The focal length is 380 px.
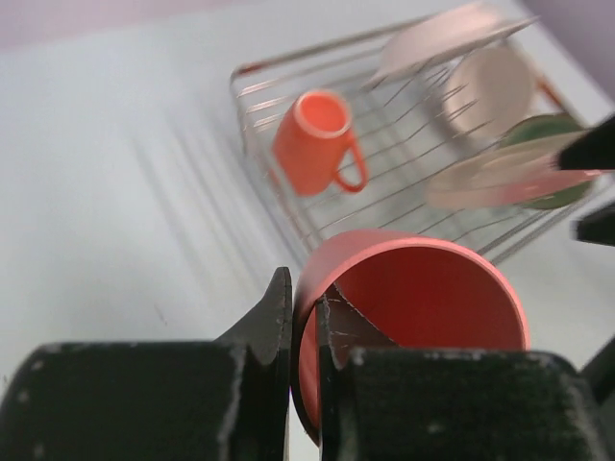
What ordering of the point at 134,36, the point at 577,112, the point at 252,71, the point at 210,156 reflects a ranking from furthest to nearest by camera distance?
1. the point at 577,112
2. the point at 134,36
3. the point at 210,156
4. the point at 252,71

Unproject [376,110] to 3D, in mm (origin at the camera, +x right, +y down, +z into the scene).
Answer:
(96, -180, 550)

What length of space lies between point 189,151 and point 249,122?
108 millimetres

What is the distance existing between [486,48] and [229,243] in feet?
1.361

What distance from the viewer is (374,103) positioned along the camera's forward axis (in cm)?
55.5

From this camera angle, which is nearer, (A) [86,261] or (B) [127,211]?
(A) [86,261]

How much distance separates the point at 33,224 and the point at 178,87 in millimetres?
238

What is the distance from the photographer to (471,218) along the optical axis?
1.701 ft

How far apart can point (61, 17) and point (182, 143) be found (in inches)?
8.48

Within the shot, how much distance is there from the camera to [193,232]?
1.385ft

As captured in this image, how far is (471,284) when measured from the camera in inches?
5.29

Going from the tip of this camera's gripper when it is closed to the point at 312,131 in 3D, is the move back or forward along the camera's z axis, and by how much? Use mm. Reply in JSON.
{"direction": "forward", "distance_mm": 208}

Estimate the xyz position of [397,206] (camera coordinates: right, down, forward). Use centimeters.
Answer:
(11.5, -3.7, 49.8)

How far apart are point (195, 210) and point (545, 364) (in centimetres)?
42.9

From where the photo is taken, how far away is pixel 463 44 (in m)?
0.386

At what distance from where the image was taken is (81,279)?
378 mm

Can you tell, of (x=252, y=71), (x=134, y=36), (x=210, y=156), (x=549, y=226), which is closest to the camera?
(x=252, y=71)

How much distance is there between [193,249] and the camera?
16.35 inches

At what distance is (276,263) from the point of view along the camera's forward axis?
431 mm

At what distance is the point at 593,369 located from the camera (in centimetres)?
47.5

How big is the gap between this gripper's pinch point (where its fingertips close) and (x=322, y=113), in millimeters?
260

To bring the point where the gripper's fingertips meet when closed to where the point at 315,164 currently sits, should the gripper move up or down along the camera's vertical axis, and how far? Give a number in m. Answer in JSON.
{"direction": "up", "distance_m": 0.089}

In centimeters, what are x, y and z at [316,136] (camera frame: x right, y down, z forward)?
(0.6, -9.2, 35.8)

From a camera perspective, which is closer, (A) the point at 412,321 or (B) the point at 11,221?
(A) the point at 412,321

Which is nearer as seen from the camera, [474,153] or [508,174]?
[508,174]

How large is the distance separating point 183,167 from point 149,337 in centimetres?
19.9

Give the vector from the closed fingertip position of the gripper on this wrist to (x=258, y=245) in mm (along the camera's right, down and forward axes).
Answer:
(-58, -4, 284)
